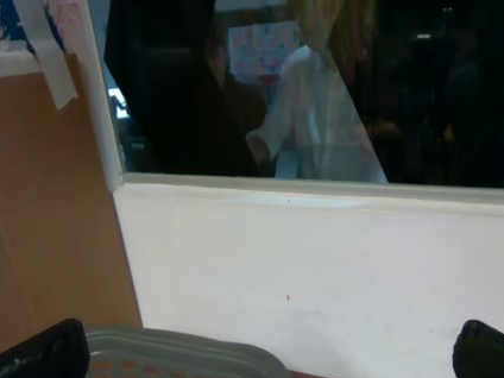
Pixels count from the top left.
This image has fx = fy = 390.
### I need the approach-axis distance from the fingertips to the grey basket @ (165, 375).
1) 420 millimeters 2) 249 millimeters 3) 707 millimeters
2

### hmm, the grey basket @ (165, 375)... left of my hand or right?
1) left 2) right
1

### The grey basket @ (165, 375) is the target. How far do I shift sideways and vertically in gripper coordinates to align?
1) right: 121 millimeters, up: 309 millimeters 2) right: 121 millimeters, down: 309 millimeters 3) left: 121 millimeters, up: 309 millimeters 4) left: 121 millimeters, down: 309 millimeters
4

